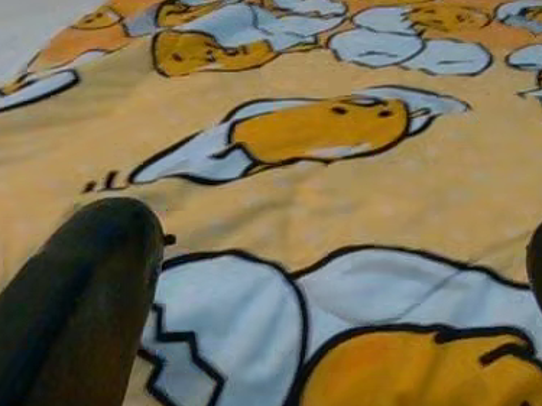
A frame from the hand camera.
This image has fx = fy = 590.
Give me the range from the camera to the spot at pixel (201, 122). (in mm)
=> It's 468 mm away.
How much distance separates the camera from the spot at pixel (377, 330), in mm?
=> Somewhere near 309 mm.
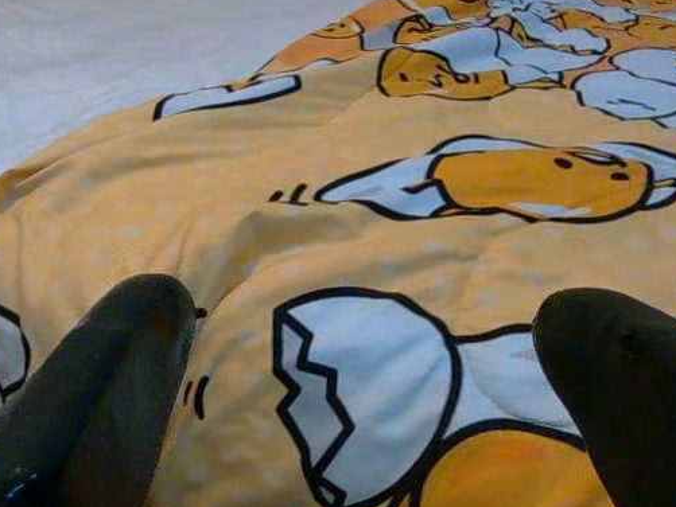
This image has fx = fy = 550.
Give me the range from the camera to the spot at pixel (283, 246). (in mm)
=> It's 315 mm away.
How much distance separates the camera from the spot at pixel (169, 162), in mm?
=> Somewhere near 389 mm.
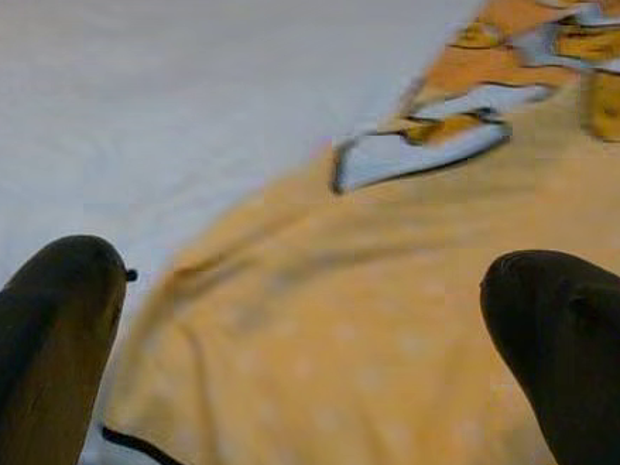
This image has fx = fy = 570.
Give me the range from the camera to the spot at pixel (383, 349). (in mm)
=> It's 274 mm away.
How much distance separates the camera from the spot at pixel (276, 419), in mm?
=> Somewhere near 263 mm.
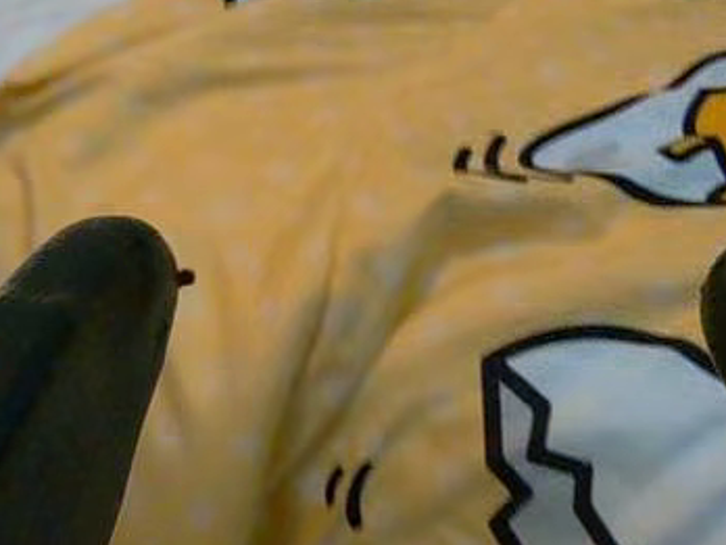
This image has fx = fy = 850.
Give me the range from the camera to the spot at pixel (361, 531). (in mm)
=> It's 289 mm away.
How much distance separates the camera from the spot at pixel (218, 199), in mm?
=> Somewhere near 322 mm.
